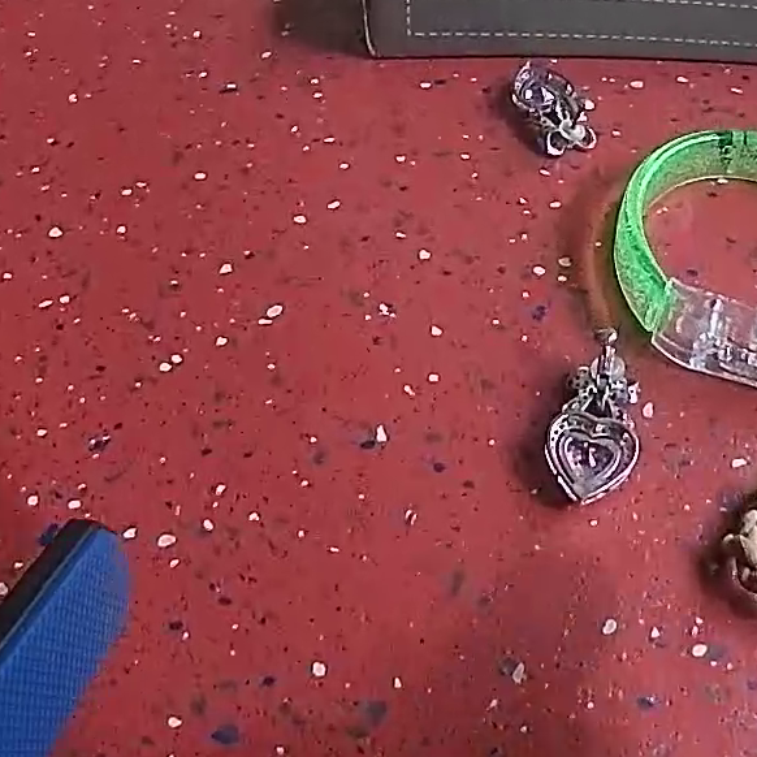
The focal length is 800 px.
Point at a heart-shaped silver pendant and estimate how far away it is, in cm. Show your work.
Position in the image: (592, 436)
Opposite edges: (565, 402), (637, 438)
Size in the image = sqrt((637 - 565)^2 + (438 - 402)^2) = 80 px
True size: about 1.6 cm
Distance from the camera = focal length * true size / size in the image = 800 * 1.6 / 80 = 16.0 cm
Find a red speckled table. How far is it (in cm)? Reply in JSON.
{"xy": [193, 319], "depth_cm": 18.0}
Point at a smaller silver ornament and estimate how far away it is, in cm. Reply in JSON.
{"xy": [553, 107], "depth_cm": 21.5}
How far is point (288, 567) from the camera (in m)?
0.14
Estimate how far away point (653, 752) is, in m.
0.12
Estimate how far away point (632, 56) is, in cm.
23.8
